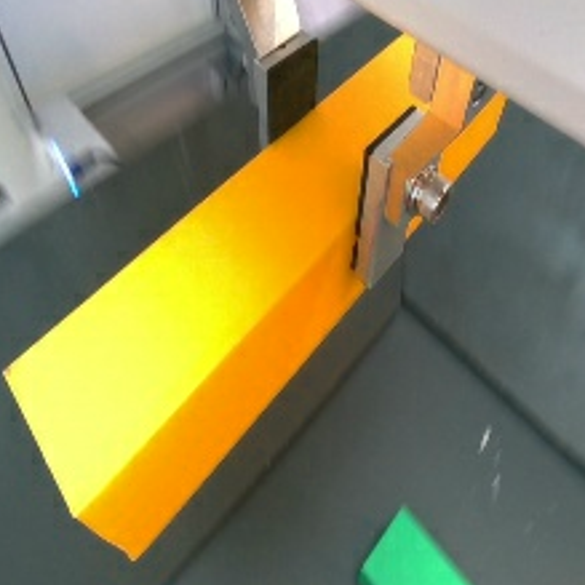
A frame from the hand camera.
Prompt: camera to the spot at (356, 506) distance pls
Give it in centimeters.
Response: 32.8 cm

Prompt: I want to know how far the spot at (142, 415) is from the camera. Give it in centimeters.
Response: 10.7 cm

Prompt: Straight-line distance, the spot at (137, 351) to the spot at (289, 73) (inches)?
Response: 3.4 in

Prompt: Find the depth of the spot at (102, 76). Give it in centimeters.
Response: 68.8 cm

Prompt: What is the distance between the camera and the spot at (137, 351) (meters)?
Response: 0.115 m

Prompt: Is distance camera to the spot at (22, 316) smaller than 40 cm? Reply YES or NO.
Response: YES

